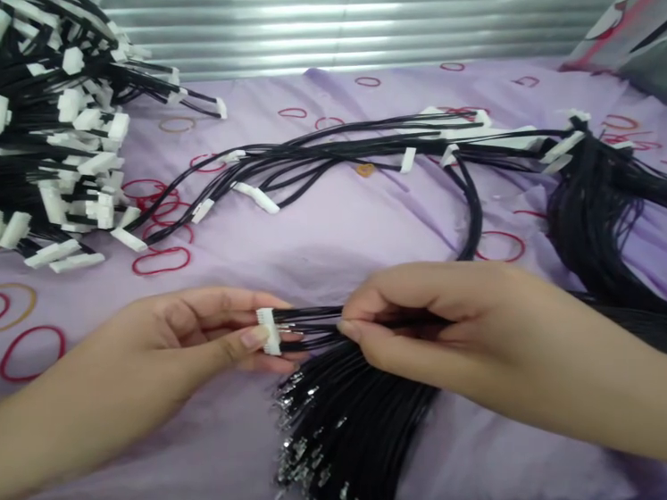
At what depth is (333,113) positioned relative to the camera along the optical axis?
1.167 feet

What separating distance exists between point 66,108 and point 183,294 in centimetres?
19.7

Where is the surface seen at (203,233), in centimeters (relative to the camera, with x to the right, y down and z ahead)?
(-10.1, -1.8, 20.5)

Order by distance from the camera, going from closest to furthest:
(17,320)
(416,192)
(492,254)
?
(17,320)
(492,254)
(416,192)

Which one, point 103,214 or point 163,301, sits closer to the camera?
point 163,301

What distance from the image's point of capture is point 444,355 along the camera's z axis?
112 millimetres

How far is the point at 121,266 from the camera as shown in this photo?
170mm

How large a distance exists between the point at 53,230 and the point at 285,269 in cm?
17.3

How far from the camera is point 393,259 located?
0.723ft

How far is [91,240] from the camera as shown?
0.178 meters

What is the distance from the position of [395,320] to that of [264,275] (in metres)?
0.091

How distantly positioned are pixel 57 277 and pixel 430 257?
0.268m

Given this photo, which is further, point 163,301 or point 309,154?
point 309,154

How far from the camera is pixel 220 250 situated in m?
0.195

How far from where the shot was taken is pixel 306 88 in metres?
0.399

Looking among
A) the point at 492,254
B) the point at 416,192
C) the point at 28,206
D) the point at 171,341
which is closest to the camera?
the point at 171,341

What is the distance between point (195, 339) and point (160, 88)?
31.9cm

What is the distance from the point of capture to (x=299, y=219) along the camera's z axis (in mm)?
230

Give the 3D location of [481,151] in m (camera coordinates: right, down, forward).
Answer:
(0.140, -0.129, 0.329)

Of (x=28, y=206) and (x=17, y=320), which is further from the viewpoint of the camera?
(x=28, y=206)

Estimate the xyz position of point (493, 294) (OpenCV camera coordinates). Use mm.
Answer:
(49, 19, 105)

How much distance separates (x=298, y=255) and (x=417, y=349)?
115 millimetres

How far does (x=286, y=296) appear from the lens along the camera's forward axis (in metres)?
0.179
